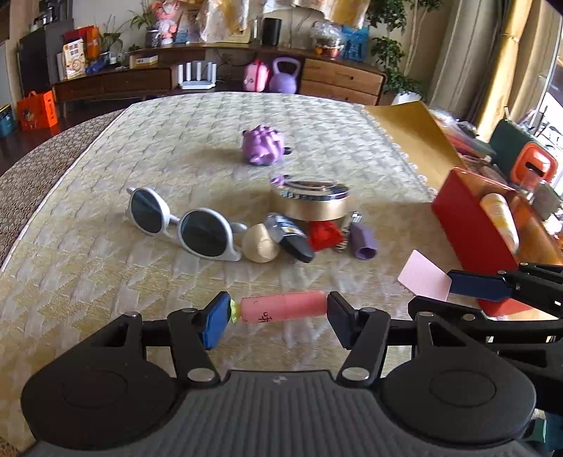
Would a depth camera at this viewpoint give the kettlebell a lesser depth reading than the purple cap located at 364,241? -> no
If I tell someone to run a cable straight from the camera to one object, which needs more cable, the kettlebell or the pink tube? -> the kettlebell
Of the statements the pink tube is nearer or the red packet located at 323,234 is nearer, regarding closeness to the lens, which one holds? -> the pink tube is nearer
